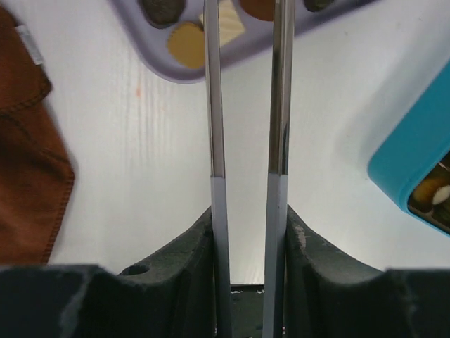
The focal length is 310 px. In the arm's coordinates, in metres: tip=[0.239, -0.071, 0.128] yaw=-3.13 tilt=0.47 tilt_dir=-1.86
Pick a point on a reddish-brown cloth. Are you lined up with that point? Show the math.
Reddish-brown cloth: at (12, 172)
Spot straight below the gripper: (230, 132)
Offset right in the picture ≈ -0.162 m
Offset up in the picture ≈ -0.014 m
Picture right, in the arm's axes = (cos(yaw), sin(yaw)) = (cos(-3.13), sin(-3.13)) = (-1.000, -0.012)
Picture up, in the arm's axes = (-sin(yaw), cos(yaw)) = (0.012, -1.000)
Move = offset right · picture right + offset up · picture up = -0.162 · (-1.000, -0.012) + (-0.014) · (0.012, -1.000) = (0.162, 0.016) m
New position = tip + move = (0.239, -0.071) + (0.162, 0.016) = (0.401, -0.055) m
Length of the move = √(0.162² + 0.016²) = 0.163 m
Lined up (within 0.02 m)? 0.163 ≥ 0.02, so no
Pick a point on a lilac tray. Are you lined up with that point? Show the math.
Lilac tray: at (252, 42)
Spot straight below the gripper: (230, 132)
Offset right in the picture ≈ 0.019 m
Offset up in the picture ≈ 0.071 m
Picture right, in the arm's axes = (cos(yaw), sin(yaw)) = (cos(-3.13), sin(-3.13)) = (-1.000, -0.012)
Picture up, in the arm's axes = (-sin(yaw), cos(yaw)) = (0.012, -1.000)
Move = offset right · picture right + offset up · picture up = 0.019 · (-1.000, -0.012) + 0.071 · (0.012, -1.000) = (-0.018, -0.071) m
New position = tip + move = (0.239, -0.071) + (-0.018, -0.071) = (0.221, -0.142) m
Length of the move = √((-0.018)² + (-0.071)²) = 0.073 m
Lined up (within 0.02 m)? 0.073 ≥ 0.02, so no
